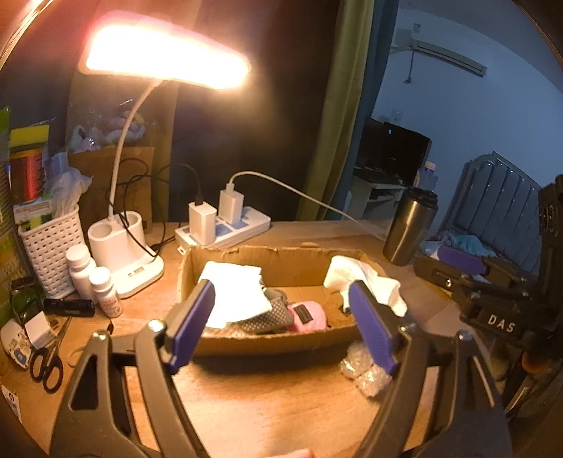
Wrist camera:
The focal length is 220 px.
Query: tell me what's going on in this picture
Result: a dark gripper with purple pads reaches over a wooden desk with an open box of soft items, under a glowing lamp, with a bluish room and a bed in the background.
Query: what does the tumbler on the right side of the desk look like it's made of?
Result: it looks like it's made of metal, with a dark lid.
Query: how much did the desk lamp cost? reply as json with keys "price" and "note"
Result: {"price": null, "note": "can't tell the lamp's price from a photo"}
Query: How big is the depth gap between the surface at (345, 284) and the cardboard box seen at (281, 340)?
Result: That's about 9.0cm.
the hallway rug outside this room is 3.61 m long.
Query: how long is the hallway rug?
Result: 3.61 m
Query: What's the depth of the surface at (237, 411) in this frame?
Result: 14.9cm or so.
